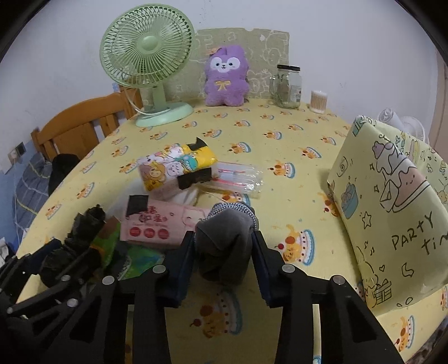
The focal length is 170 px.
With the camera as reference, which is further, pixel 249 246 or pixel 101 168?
pixel 101 168

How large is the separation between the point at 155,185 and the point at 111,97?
0.661 m

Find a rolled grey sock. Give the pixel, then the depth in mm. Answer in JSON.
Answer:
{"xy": [224, 241], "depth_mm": 94}

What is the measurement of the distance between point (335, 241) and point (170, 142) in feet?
0.992

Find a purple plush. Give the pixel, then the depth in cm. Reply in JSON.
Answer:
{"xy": [226, 75], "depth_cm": 41.8}

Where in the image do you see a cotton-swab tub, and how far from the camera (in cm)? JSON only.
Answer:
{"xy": [318, 101], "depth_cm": 42.6}

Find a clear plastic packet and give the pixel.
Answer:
(241, 177)

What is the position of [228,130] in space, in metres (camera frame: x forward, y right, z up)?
(0.326, 0.010, 0.123)

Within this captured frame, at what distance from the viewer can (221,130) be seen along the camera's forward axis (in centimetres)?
32.5

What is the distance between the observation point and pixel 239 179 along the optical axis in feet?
0.569

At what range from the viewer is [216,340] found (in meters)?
0.085

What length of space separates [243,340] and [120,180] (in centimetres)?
24.5

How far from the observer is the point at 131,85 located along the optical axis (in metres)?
0.288

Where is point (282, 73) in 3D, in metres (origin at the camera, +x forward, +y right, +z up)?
(0.394, 0.175, 0.350)

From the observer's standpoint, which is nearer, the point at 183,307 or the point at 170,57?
the point at 183,307

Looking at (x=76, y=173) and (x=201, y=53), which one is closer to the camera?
(x=76, y=173)

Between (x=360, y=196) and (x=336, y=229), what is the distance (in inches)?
1.83

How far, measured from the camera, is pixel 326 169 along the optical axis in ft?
0.717

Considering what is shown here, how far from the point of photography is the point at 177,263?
0.081 metres

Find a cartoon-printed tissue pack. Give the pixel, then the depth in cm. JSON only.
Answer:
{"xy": [174, 168], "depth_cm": 14.6}

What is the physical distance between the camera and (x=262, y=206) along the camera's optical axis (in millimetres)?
174

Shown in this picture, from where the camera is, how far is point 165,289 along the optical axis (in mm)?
66

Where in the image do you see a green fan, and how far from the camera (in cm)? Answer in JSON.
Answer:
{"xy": [148, 64], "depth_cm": 26.3}
